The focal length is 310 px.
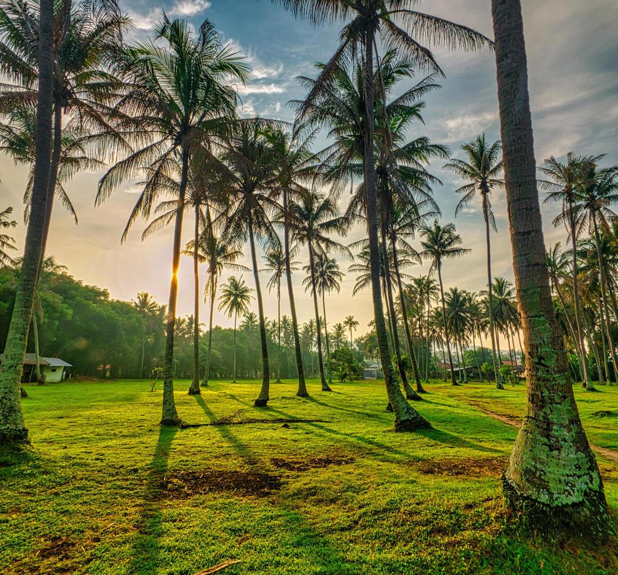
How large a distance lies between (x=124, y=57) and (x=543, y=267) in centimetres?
1215

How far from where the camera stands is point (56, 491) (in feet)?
13.9

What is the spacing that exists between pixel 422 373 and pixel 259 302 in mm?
48335

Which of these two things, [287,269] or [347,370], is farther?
[347,370]

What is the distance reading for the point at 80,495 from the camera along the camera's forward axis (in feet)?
13.5

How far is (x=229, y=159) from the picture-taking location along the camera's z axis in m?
12.4

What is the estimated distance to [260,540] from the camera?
309 centimetres

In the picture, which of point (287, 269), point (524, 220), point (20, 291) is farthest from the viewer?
point (287, 269)

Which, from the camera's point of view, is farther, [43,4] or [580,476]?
[43,4]

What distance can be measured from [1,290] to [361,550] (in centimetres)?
3760

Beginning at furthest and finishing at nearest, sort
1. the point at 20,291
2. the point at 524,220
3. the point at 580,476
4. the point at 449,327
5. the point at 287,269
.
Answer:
1. the point at 449,327
2. the point at 287,269
3. the point at 20,291
4. the point at 524,220
5. the point at 580,476

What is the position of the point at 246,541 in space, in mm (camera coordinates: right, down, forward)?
(-608, 2487, 3064)

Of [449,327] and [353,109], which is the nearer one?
[353,109]

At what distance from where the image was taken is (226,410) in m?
11.9

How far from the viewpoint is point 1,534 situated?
319 centimetres

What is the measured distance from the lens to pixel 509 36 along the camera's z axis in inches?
155

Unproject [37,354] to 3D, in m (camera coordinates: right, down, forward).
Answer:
(-20.55, 5.05, 23.77)

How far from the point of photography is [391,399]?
837 cm

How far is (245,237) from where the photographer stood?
14.9 meters

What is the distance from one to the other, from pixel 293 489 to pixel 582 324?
4481 centimetres

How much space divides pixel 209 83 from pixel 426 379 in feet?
146

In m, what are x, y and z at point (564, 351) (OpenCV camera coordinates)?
(2.71, 0.67, 3.32)

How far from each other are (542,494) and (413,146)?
15568 mm
